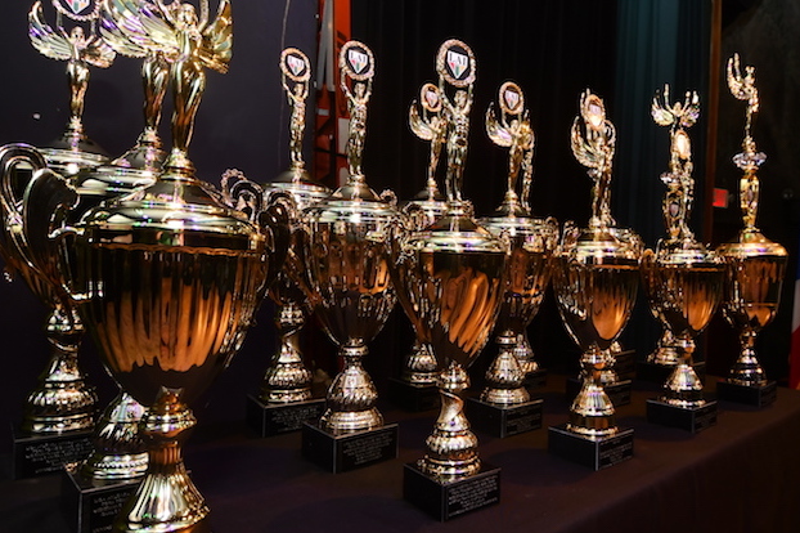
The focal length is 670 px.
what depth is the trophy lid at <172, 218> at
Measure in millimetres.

Relative to the camera, the trophy lid at <172, 218> sits at a depth of 644 mm.

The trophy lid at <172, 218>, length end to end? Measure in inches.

The real-world length of the trophy lid at <172, 218> comes to approximately 6.5 in.

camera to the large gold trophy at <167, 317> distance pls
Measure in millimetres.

Seen from the camera, the large gold trophy at <167, 317> lies at a depth of 649 mm.

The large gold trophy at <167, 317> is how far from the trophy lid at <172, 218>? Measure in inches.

A straight line from the trophy lid at <172, 218> to the large gold trophy at <167, 317> would be 3.8 in long.

